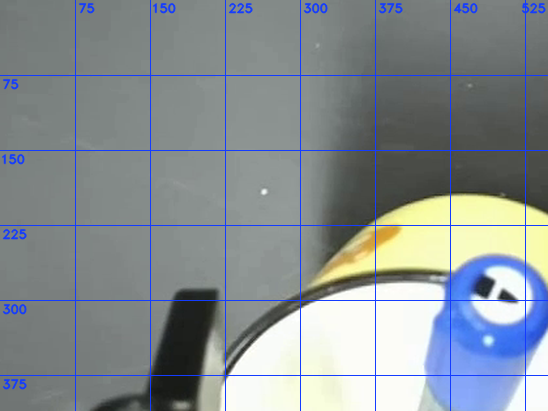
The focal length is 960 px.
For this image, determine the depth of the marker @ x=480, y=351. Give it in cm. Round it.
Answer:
15cm
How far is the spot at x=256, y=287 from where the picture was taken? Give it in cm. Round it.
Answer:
27cm
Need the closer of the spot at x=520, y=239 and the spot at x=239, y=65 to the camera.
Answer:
the spot at x=520, y=239
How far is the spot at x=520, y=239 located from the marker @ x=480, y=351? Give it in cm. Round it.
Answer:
7cm
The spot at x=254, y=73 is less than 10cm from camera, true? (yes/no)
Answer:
no
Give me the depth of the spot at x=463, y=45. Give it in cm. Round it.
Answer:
24cm
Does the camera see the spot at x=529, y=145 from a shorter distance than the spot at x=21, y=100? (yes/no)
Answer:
yes
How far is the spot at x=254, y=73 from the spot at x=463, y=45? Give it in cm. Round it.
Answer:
6cm
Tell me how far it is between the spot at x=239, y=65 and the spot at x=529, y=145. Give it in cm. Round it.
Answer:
8cm
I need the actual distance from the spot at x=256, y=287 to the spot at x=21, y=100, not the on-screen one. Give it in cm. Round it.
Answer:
9cm
